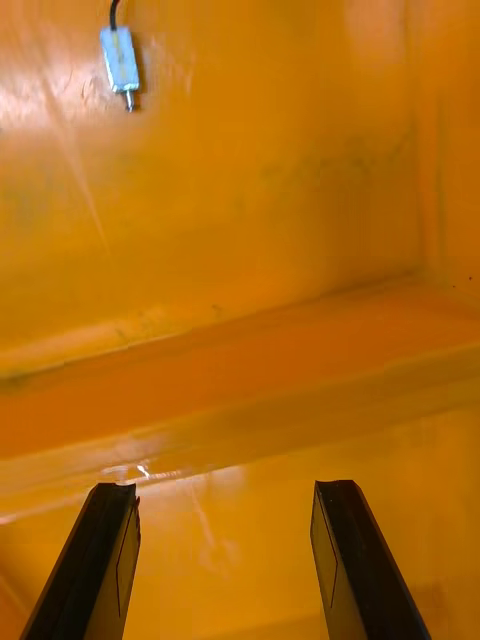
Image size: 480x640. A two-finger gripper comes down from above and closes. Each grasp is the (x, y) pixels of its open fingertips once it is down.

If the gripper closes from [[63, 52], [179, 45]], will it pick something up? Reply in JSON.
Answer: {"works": true}

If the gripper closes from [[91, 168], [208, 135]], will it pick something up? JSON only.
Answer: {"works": false, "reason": "misses"}

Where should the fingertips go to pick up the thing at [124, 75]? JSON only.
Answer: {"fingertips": [[82, 68], [165, 59]]}

